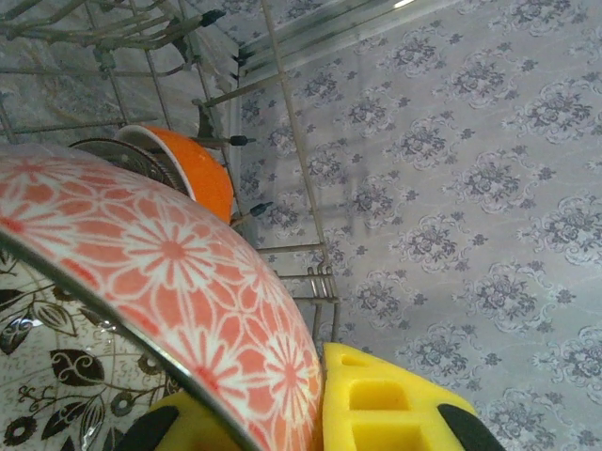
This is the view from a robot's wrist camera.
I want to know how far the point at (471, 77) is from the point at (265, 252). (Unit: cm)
Measured point to point, the point at (471, 77) and the point at (265, 252) are 32.6 cm apart.
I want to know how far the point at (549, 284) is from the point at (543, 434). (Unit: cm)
Measured point to point, the point at (549, 284) and the point at (543, 434) are 13.1 cm apart.
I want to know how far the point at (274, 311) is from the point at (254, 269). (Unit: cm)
Measured point to point, the point at (274, 311) and the point at (254, 269) are 0.9 cm apart.
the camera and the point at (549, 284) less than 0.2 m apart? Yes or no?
No
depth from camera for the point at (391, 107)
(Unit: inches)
Seen from the camera, the point at (391, 107) lies at a depth of 17.5 in.
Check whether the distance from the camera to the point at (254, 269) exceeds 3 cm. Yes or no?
Yes
